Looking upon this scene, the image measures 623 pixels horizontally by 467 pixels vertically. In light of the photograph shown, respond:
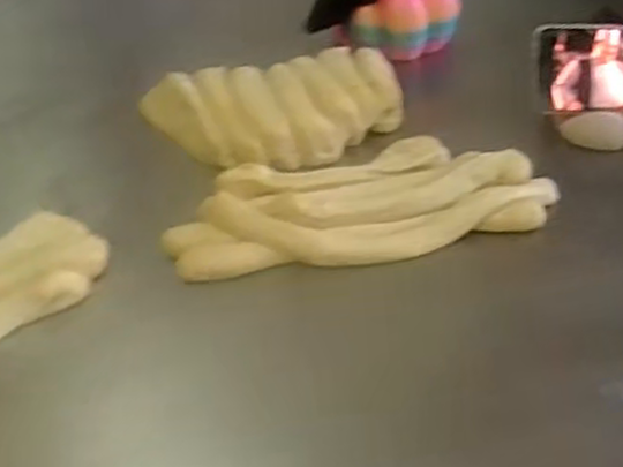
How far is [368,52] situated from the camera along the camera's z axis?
773 mm

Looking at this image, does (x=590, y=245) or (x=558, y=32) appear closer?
(x=590, y=245)

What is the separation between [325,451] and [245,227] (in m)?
0.164

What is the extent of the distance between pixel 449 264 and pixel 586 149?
0.191 meters

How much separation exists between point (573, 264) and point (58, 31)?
2.344 feet

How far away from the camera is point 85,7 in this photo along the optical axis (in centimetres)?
106.8

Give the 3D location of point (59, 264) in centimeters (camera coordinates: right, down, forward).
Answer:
(-15.9, 2.0, 59.8)

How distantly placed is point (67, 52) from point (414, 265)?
638mm

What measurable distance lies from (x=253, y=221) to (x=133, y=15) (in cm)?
52.8

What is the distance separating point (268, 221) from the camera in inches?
24.17

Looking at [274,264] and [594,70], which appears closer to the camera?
[274,264]

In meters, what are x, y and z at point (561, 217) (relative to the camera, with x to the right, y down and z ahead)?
(0.193, -0.012, 0.657)

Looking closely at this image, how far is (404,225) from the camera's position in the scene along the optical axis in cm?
62.2

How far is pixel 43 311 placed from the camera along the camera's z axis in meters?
0.586

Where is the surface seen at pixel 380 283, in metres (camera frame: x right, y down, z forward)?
(0.049, 0.035, 0.619)

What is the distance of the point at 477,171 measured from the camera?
642 millimetres

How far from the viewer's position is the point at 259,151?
696 mm

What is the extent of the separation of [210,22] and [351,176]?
514 millimetres

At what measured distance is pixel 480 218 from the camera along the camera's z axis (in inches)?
24.97

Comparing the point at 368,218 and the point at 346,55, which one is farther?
the point at 346,55

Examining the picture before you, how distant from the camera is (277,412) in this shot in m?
0.613
